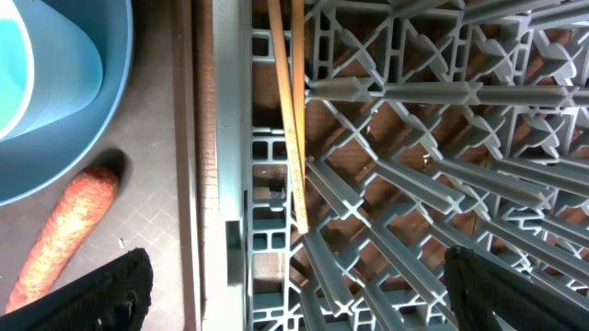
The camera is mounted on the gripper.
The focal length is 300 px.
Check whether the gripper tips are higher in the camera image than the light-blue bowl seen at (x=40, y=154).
No.
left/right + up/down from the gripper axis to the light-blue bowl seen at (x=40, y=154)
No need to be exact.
Left: 0.14 m; up: 0.01 m.
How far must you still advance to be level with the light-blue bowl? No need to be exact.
0.08 m.
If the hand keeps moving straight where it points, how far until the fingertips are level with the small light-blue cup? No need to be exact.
0.06 m.
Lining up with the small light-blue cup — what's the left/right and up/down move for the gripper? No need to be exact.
Left: 0.10 m; up: 0.06 m.
